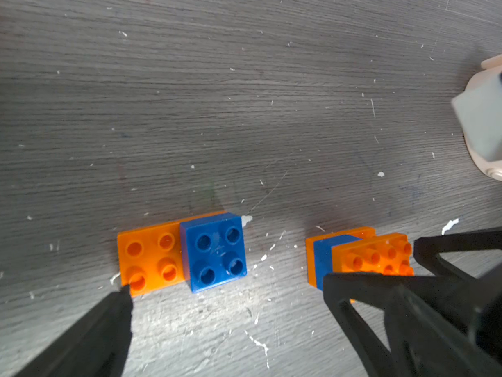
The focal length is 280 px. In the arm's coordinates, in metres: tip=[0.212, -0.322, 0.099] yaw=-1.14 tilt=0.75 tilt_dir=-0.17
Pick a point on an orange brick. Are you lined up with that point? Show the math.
Orange brick: pixel (150, 247)
Where the gripper would land if lowered vertically: (206, 271)
Error right in the picture ≈ -0.024 m
Error up in the picture ≈ 0.010 m
Picture right, in the arm's axes = (cos(yaw), sin(yaw)) = (cos(-1.14), sin(-1.14)) = (0.418, -0.909)
Picture up, in the arm's axes = (-sin(yaw), cos(yaw)) = (0.909, 0.418)
Move = error right * picture right + error up * picture up = -0.024 * (0.418, -0.909) + 0.010 * (0.909, 0.418) = (-0.001, 0.026) m
Target = tip + move = (0.212, -0.322) + (-0.001, 0.026) = (0.211, -0.296) m
Length of the move = sqrt((-0.001)^2 + 0.026^2) = 0.026 m
Lined up (within 0.02 m)? 0.026 >= 0.02, so no
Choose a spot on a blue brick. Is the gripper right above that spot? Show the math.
Blue brick: pixel (212, 239)
Where the gripper would land if lowered vertically: (206, 271)
Error right in the picture ≈ 0.004 m
Error up in the picture ≈ 0.015 m
Picture right, in the arm's axes = (cos(yaw), sin(yaw)) = (cos(-1.14), sin(-1.14)) = (0.418, -0.909)
Picture up, in the arm's axes = (-sin(yaw), cos(yaw)) = (0.909, 0.418)
Move = error right * picture right + error up * picture up = 0.004 * (0.418, -0.909) + 0.015 * (0.909, 0.418) = (0.015, 0.003) m
Target = tip + move = (0.212, -0.322) + (0.015, 0.003) = (0.227, -0.319) m
Length of the move = sqrt(0.015^2 + 0.003^2) = 0.015 m
Lined up (within 0.02 m)? 0.015 < 0.02, so yes
